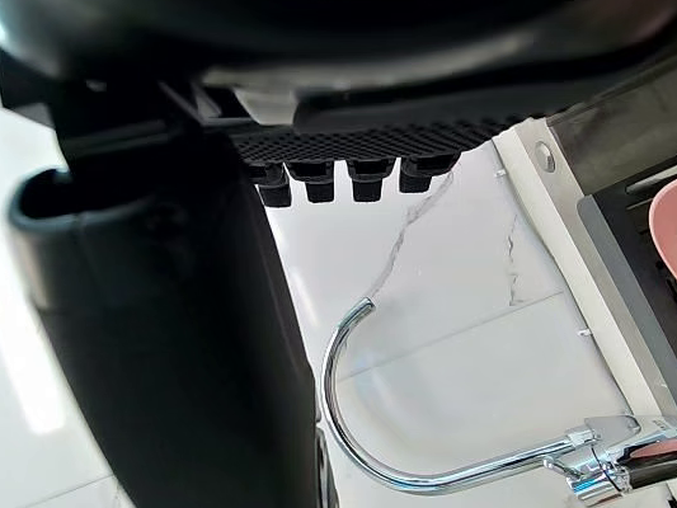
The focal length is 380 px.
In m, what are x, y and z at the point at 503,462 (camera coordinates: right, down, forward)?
(0.186, 0.236, 0.424)

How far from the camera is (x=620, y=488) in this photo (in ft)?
0.952

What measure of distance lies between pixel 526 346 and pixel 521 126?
0.243 metres

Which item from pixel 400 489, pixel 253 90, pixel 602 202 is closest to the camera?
pixel 253 90

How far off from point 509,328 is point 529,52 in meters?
0.441

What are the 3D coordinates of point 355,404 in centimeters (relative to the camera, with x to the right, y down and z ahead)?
(2.1, 19.2, 48.1)

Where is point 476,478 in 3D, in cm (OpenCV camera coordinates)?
(15.6, 25.3, 42.2)

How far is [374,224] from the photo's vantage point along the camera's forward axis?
48.9 centimetres

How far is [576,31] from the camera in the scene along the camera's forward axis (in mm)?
54

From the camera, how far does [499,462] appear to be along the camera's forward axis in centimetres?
42.5

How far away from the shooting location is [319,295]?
1.642ft

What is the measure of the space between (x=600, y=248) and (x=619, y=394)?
0.205m

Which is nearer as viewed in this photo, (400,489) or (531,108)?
(531,108)

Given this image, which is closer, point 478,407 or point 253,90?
point 253,90

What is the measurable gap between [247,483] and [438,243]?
43.2 centimetres

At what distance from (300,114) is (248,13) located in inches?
0.70

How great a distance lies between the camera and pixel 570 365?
42.7 cm

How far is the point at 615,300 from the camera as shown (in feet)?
1.140

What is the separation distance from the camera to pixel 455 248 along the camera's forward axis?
0.464 m

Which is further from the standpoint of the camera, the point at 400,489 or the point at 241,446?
the point at 400,489

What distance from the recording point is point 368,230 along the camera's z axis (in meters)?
0.491

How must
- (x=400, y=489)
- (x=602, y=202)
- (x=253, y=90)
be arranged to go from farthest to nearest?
(x=400, y=489) > (x=602, y=202) > (x=253, y=90)

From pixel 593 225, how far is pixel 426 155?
28.5 cm
